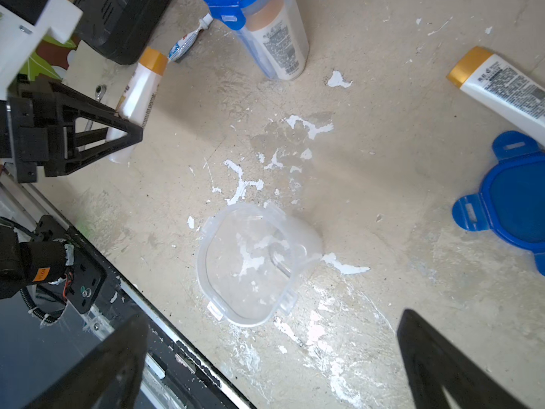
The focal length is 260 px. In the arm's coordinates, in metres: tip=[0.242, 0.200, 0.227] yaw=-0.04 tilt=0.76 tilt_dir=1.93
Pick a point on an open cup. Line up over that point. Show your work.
Open cup: pixel (248, 269)
Going straight down, the gripper lands at: (339, 270)
Offset right in the picture ≈ -0.115 m
Offset up in the picture ≈ -0.003 m
Picture right, in the arm's axes = (cos(yaw), sin(yaw)) = (cos(-0.04), sin(-0.04)) = (0.999, -0.040)
Picture up, in the arm's axes = (-sin(yaw), cos(yaw)) = (0.040, 0.999)
Move = offset right × picture right + offset up × picture up = -0.115 × (0.999, -0.040) + (-0.003) × (0.040, 0.999) = (-0.115, 0.002) m
New position = tip + move = (0.242, 0.200) + (-0.115, 0.002) = (0.127, 0.202) m
Distance to move = √((-0.115)² + 0.002²) = 0.115 m
Already lined up (within 0.02 m)? 0.115 ≥ 0.02, so no
